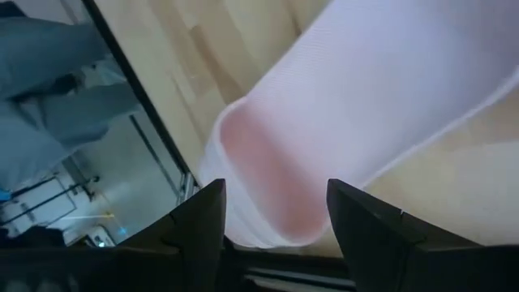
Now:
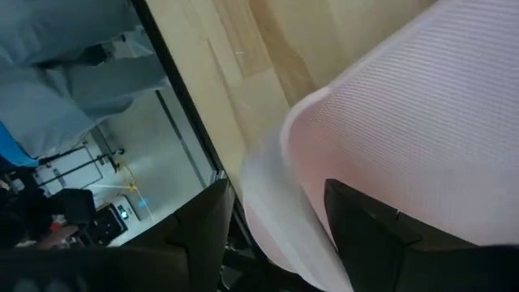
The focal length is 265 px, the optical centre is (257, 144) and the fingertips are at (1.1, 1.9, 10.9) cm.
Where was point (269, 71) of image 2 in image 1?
[214, 89]
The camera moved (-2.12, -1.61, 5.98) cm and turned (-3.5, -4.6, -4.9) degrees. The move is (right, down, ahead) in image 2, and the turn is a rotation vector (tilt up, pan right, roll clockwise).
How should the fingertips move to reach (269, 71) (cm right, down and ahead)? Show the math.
In image 1: (214, 89)
Lens distortion: small
Without the rotation = (214, 89) rotated by (3.5, 4.6, 4.9) degrees = (241, 70)
Shift in x = 241 - 269 = -28 px
Pixels from centre = 241 - 257 = -16 px
Depth = (focal length * move right - pixels from centre * move ahead) / shift = (265 * (-2.12) - (-16) * 5.98) / (-28) = (-561.8 - (-95.68)) / (-28) = -466.12 / (-28) = 16.6 cm
Right of the camera = (x - centre x) * depth / focal length = (269 - 257) * 16.6 / 265 = 0.8 cm
Down from the camera = (y - centre y) * depth / focal length = (71 - 144) * 16.6 / 265 = -4.6 cm
From the fingertips = (right, down, depth) - fingertips = (0.8, -4.6, 16.6) - (1.1, 1.9, 10.9) = (-0.3, -6.5, 5.7) cm
Between the fingers? no
